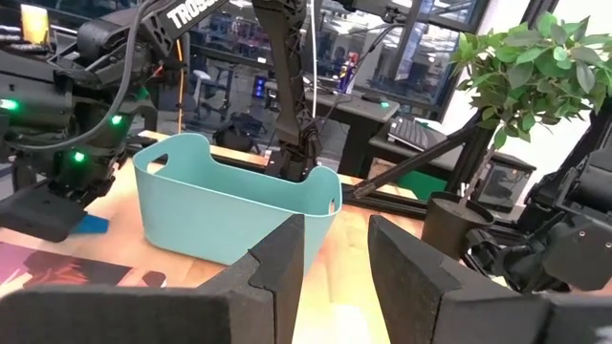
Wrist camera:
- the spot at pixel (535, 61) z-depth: 41.6 cm
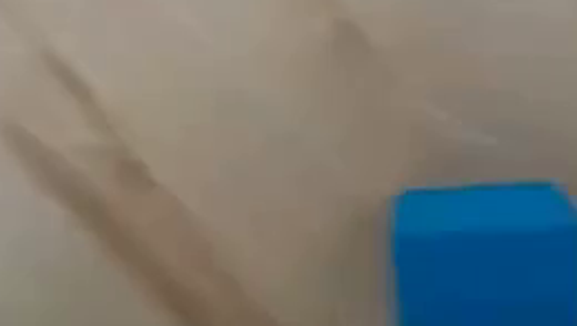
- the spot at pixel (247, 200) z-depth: 14.0 cm
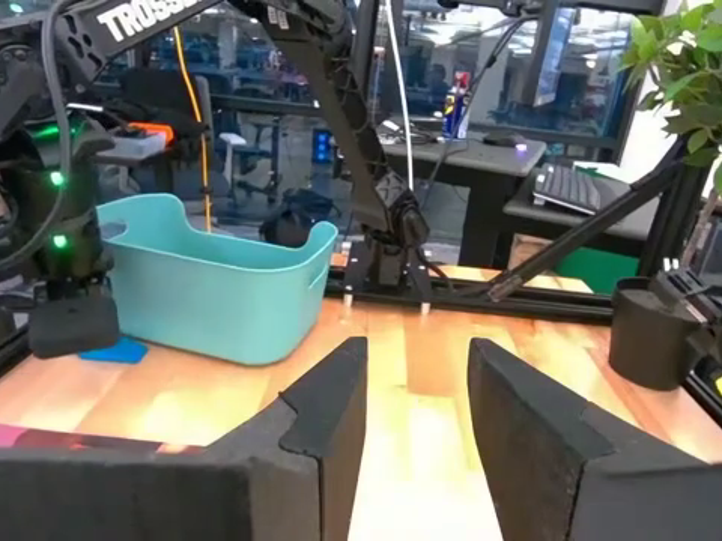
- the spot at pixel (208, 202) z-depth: 252.7 cm
